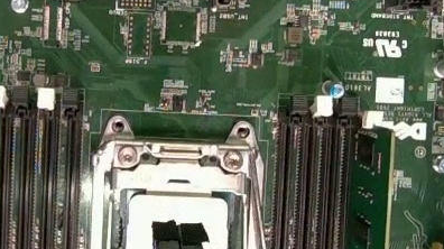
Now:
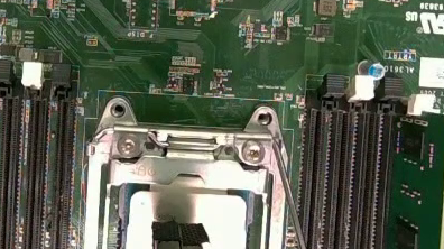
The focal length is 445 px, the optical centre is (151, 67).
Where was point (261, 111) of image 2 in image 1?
[240, 125]
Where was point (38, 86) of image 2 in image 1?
[51, 108]
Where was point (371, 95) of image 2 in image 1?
[330, 112]
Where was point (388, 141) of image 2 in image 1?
[348, 150]
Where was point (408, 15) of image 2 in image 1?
[365, 41]
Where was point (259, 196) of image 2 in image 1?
[239, 198]
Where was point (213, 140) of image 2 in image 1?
[199, 151]
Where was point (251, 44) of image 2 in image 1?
[231, 68]
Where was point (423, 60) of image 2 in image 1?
[378, 79]
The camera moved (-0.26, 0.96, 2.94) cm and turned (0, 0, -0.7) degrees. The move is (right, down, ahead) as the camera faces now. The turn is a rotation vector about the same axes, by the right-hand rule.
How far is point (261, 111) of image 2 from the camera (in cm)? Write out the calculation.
In image 1: (240, 125)
Lens distortion: small
With the camera's turn undone = (240, 125) rotated by (0, 0, 0.7) degrees = (239, 126)
Shift in x = 239 - 261 = -22 px
Pixels from centre = 239 - 151 = 88 px
Depth = (focal length * move right - pixels from centre * move ahead) / shift = (445 * (-0.26) - 88 * 2.94) / (-22) = (-115.7 - 258.72) / (-22) = -374.42 / (-22) = 17.0 cm
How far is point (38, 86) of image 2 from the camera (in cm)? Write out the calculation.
In image 1: (51, 108)
Lens distortion: small
With the camera's turn undone = (51, 108) rotated by (0, 0, 0.7) degrees = (51, 107)
Shift in y = 107 - 86 = 21 px
Pixels from centre = 107 - 67 = 40 px
Depth = (focal length * move down - pixels from centre * move ahead) / shift = (445 * 0.96 - 40 * 2.94) / 21 = (427.2 - 117.6) / 21 = 309.6 / 21 = 14.7 cm
